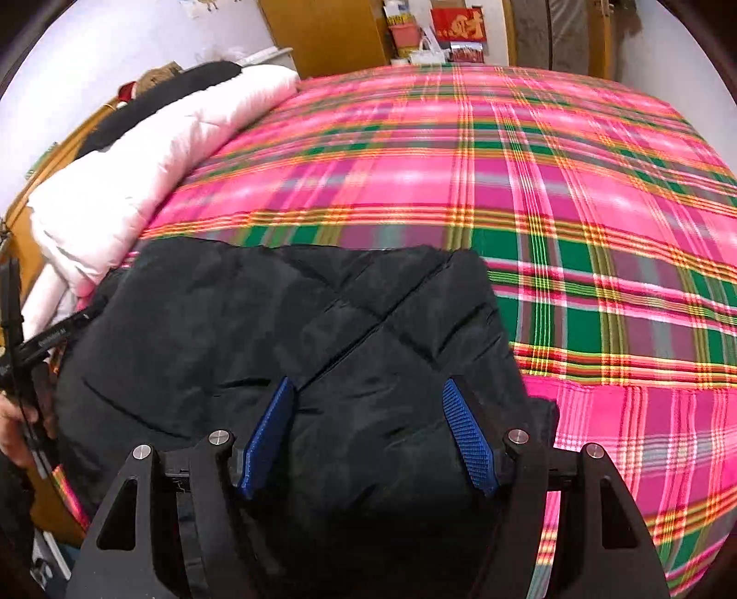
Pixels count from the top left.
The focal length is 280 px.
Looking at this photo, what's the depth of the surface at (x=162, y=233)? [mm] roughly 416 mm
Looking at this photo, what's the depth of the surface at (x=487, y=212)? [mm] roughly 243 mm
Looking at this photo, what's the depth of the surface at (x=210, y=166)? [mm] roughly 541 mm
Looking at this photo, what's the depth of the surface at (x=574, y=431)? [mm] roughly 131 mm
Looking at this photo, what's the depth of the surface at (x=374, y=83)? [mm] roughly 598 mm
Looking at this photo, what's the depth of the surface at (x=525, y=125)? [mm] roughly 325 mm
